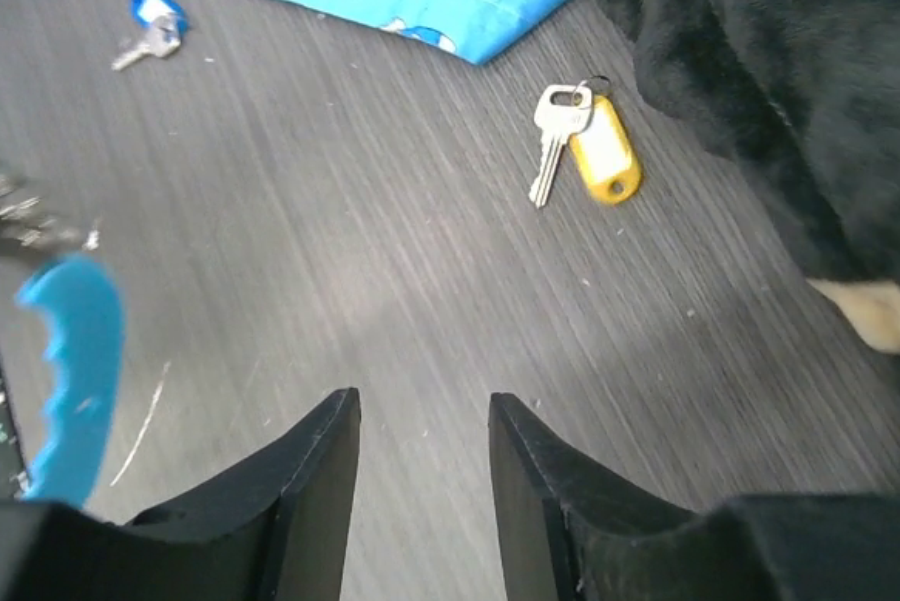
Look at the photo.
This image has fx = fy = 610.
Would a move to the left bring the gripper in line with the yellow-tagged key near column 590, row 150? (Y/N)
N.
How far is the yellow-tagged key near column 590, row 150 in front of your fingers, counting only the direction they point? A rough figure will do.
Roughly 0.14 m.
